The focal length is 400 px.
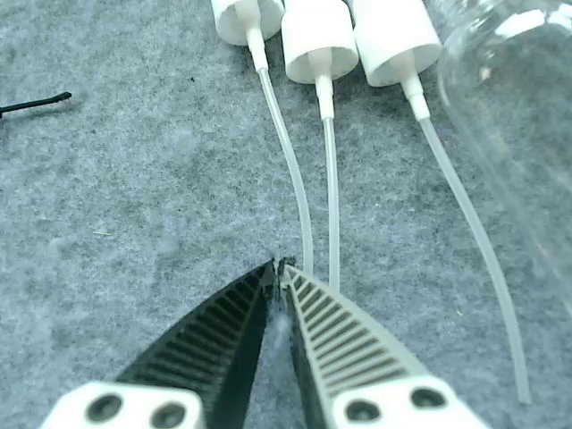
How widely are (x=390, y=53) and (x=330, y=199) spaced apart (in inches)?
1.89

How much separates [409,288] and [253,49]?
3.69 inches

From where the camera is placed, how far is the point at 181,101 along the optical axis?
0.483 feet

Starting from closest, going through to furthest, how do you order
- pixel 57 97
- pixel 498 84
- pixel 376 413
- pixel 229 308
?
pixel 376 413, pixel 229 308, pixel 498 84, pixel 57 97

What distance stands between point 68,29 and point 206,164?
0.080 meters

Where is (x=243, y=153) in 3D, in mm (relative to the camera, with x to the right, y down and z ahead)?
(-15, -21, 142)

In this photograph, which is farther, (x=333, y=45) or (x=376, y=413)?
(x=333, y=45)

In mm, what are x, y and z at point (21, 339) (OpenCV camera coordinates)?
(-100, 48, 154)

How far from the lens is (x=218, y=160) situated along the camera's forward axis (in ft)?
0.471

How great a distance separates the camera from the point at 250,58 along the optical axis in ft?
0.470

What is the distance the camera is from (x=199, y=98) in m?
0.146

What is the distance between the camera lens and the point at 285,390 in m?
0.132

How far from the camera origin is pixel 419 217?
130mm

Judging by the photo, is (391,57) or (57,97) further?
(57,97)

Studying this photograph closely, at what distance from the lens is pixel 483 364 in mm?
124

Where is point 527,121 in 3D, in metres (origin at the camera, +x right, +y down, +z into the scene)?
(0.075, -0.029, 0.126)

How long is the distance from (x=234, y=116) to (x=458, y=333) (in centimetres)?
10.3

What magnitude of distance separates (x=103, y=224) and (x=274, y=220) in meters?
0.065

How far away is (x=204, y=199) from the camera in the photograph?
144 mm

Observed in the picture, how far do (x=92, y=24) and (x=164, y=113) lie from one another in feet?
0.156

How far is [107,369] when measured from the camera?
14.7 cm

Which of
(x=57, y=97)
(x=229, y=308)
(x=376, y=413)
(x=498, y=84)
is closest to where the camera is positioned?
(x=376, y=413)

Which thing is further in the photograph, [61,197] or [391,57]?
[61,197]
